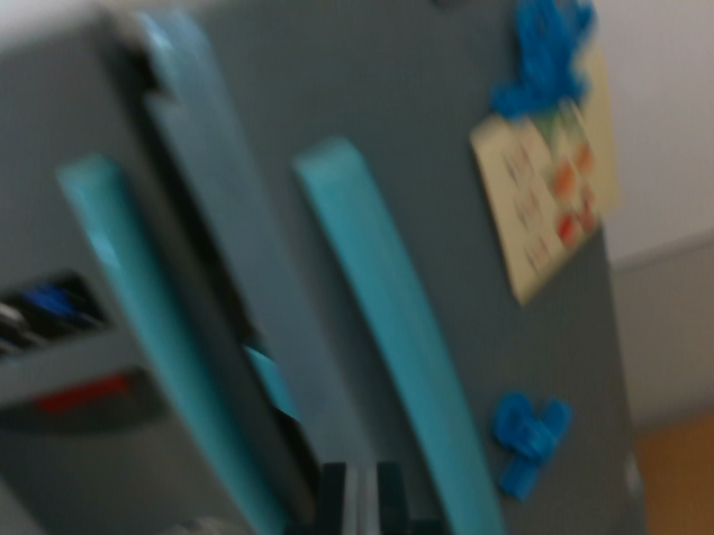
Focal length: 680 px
Operator: What is the distance between the surface at (73, 75) and the surface at (414, 446), measured point to point (centimetres)? Don't use digits.
Robot: seventeen centimetres
Operator: Camera-wise, the surface at (414, 446) or the surface at (319, 115), which is closer?
Robot: the surface at (319, 115)
Operator: Which sits further from the lens, the surface at (156, 262) or the surface at (247, 286)?
Robot: the surface at (156, 262)
Operator: For this image, determine the depth of the surface at (602, 108). (Unit: centimetres) Don't use digits.
Robot: twenty-seven centimetres
Operator: Figure out the depth difference between the surface at (633, 24) and the closer surface at (73, 75)
(Unit: centimetres) Don't use digits.
Robot: twenty-four centimetres
Operator: How far is the surface at (319, 115) away from the surface at (156, 262) (centimetres)? Don't use digits.
Robot: ten centimetres
Operator: distance from the surface at (633, 24) to the surface at (602, 108) (centimetres)? Don't use digits.
Robot: twenty-four centimetres
